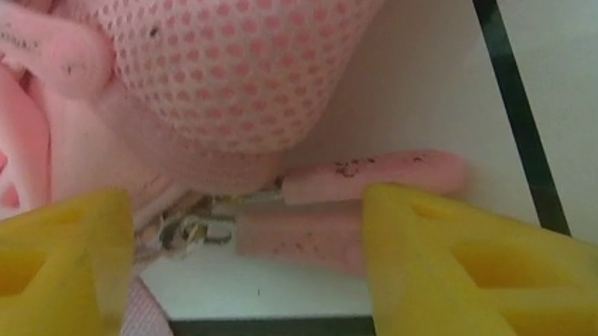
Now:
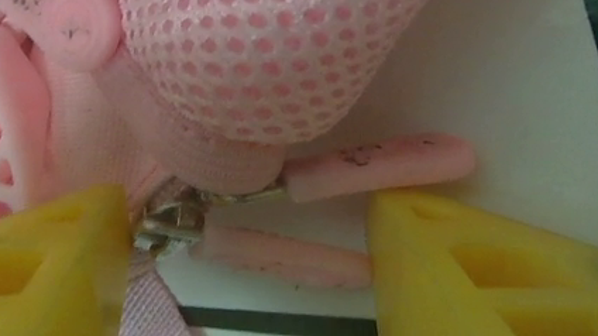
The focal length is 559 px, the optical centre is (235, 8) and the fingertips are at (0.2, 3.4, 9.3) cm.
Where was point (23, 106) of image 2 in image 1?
[25, 136]
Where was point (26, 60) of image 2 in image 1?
[25, 95]
